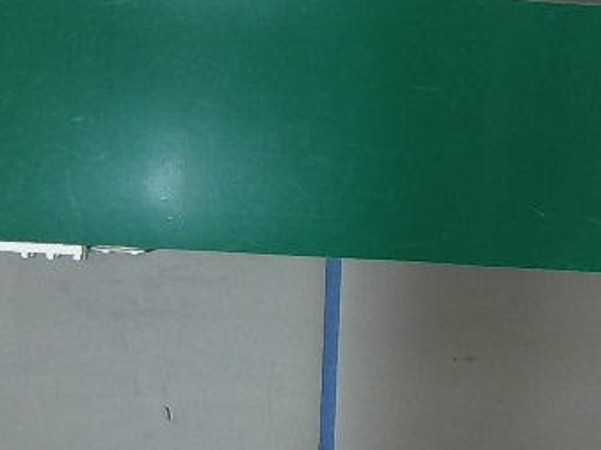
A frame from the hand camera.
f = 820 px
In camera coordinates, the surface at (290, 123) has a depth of 45.1 cm.
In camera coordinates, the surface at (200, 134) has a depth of 45.6 cm.
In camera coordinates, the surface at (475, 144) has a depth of 44.1 cm.
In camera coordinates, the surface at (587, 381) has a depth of 52.3 cm.
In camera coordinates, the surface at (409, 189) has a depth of 44.8 cm.
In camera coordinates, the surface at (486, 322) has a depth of 52.5 cm.
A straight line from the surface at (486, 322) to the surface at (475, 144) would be 13.8 cm long.
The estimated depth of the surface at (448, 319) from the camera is 52.7 cm.
